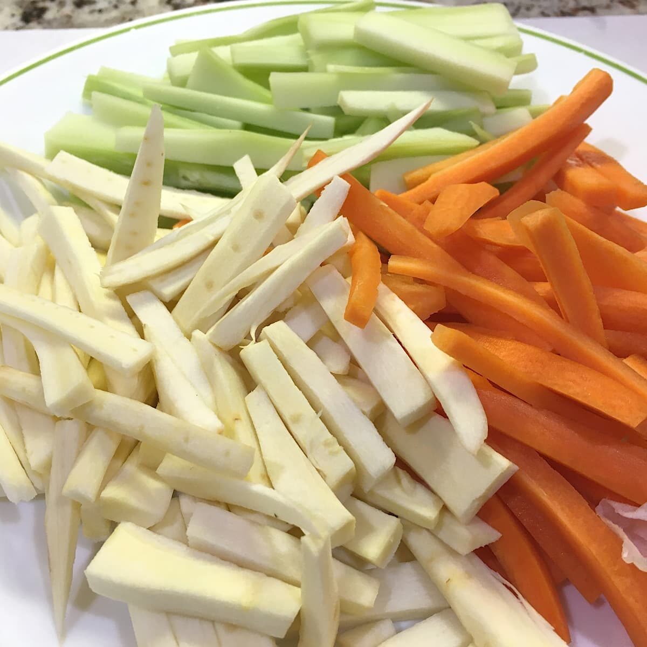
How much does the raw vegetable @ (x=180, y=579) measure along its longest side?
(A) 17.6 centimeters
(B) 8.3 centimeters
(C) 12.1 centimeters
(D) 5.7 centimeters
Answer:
D
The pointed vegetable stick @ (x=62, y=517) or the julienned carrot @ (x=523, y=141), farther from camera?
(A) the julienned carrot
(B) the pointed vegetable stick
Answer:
A
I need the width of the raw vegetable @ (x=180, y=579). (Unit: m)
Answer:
0.017 meters
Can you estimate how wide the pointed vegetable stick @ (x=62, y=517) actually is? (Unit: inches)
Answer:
0.4 inches
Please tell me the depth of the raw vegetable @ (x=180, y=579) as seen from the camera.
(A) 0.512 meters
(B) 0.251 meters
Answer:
B
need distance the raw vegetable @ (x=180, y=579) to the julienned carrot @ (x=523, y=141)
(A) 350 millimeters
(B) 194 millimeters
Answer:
B
